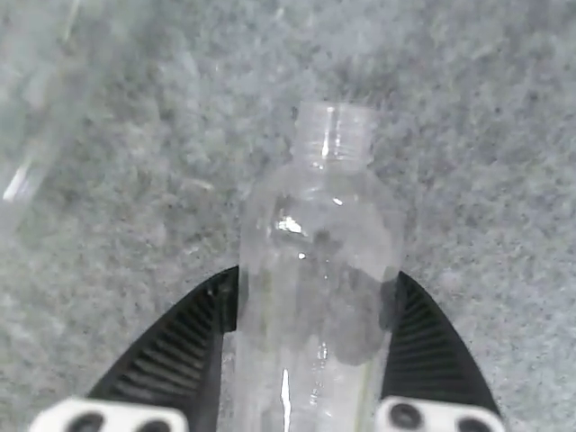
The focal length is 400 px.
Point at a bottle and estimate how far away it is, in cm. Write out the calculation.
Location: (322, 234)
Edge pixels: (240, 265), (397, 273)
Apparent size = sqrt((397 - 240)^2 + (273 - 265)^2) = 157 px
Real size ≈ 4.9 cm
Distance from the camera = focal length * real size / apparent size = 400 * 4.9 / 157 = 12.5 cm
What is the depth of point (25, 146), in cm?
11.2
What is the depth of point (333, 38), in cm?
10.8
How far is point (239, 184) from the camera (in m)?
0.120
